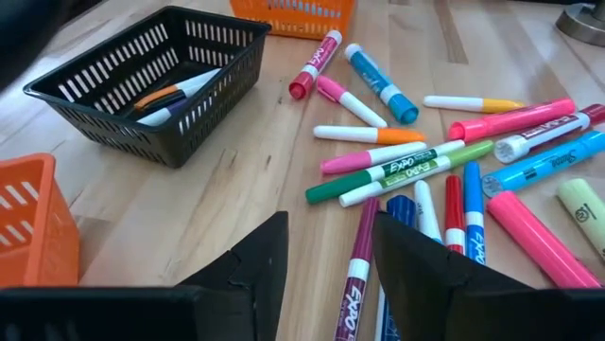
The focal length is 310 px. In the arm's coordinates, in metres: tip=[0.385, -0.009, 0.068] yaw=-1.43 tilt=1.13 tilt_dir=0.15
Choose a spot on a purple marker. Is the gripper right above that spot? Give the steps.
Purple marker: pixel (354, 278)
Spot straight below the gripper: (326, 309)
Gap right in the picture ≈ 0.016 m
Gap up in the picture ≈ 0.012 m
Picture right, in the arm's axes = (cos(yaw), sin(yaw)) = (cos(-1.43), sin(-1.43)) = (0.140, -0.990)
Picture up, in the arm's axes = (-sin(yaw), cos(yaw)) = (0.990, 0.140)
Move = gap right × picture right + gap up × picture up = 0.016 × (0.140, -0.990) + 0.012 × (0.990, 0.140) = (0.014, -0.014) m
New position = tip + move = (0.385, -0.009) + (0.014, -0.014) = (0.399, -0.023) m
Distance to move = √(0.014² + (-0.014)²) = 0.01980 m
Lined up (within 0.02 m)? 0.01980 < 0.02, so yes
